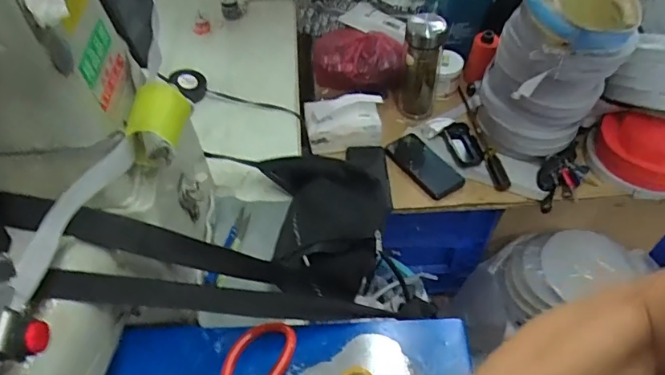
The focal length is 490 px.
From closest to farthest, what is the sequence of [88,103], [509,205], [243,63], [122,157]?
[88,103] → [122,157] → [243,63] → [509,205]

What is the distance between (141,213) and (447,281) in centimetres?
97.6

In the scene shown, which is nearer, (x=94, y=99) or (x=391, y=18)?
(x=94, y=99)

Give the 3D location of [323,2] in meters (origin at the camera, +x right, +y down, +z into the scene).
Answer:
(-0.022, -0.463, 1.225)

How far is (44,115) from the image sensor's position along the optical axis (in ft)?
1.023

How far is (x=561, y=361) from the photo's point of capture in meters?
0.324

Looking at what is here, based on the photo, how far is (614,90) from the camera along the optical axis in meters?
0.958

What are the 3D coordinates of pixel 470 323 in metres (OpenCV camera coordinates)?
(0.330, 0.324, 1.172)

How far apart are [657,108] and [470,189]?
1.327 ft

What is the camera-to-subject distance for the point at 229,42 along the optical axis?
33.31 inches

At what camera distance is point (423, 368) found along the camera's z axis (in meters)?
0.424

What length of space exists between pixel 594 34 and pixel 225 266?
67.9 centimetres

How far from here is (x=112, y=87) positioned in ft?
1.180

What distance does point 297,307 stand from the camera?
1.388 ft

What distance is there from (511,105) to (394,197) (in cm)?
30.2

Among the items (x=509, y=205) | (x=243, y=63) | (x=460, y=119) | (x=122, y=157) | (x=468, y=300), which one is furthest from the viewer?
(x=468, y=300)

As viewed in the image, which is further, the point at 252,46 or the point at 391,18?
the point at 391,18

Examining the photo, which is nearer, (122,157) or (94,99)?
(94,99)

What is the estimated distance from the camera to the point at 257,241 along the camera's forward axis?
551 mm

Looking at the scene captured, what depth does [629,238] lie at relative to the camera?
1.118m

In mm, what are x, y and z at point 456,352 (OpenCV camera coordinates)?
(109, 144, 429)

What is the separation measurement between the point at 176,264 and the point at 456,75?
0.872 meters

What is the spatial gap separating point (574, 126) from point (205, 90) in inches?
26.84
